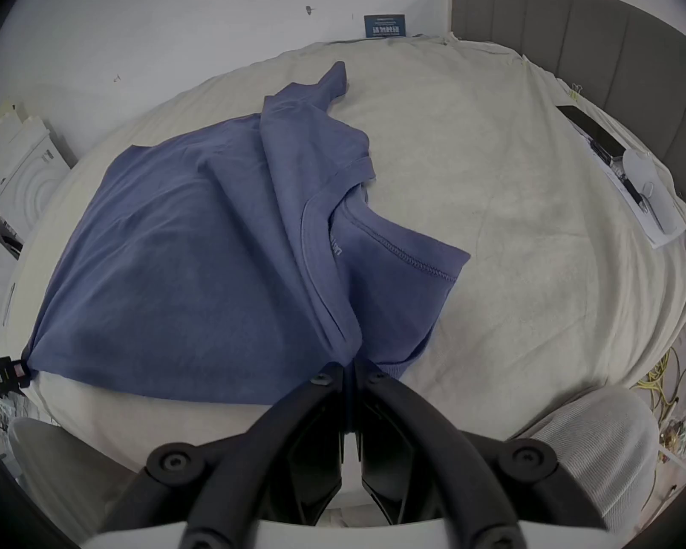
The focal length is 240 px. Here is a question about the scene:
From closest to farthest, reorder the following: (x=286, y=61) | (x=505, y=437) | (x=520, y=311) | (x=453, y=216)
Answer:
(x=505, y=437)
(x=520, y=311)
(x=453, y=216)
(x=286, y=61)

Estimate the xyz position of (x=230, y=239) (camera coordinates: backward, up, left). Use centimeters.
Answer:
(-19.6, 2.9, 9.9)

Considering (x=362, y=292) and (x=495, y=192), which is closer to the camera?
(x=362, y=292)

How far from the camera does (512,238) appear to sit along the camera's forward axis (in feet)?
0.505

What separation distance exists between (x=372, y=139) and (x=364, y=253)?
0.148 meters

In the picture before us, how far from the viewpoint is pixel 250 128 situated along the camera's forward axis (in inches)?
10.16

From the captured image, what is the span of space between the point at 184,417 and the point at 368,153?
0.284 m

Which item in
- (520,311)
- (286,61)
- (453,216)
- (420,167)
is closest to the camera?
(520,311)

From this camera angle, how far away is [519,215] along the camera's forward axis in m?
0.161

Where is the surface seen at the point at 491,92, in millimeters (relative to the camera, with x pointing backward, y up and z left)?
(-261, 286, -234)

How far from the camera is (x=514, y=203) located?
167 millimetres

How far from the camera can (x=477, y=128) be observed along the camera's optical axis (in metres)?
0.220

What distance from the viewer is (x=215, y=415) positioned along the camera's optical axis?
0.481 feet

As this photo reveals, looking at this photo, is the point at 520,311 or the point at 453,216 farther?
the point at 453,216

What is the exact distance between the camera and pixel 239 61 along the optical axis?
70.5 cm

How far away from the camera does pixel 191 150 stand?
0.268 m

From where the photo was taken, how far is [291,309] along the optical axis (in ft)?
0.531

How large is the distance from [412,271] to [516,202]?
12.3cm

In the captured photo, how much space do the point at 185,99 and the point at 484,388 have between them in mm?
966

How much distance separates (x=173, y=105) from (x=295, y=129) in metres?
0.732

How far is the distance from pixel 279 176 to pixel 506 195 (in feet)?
0.644

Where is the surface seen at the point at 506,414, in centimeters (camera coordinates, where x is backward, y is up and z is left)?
(-10.8, -8.6, -9.6)

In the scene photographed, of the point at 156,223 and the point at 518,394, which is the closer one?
the point at 518,394
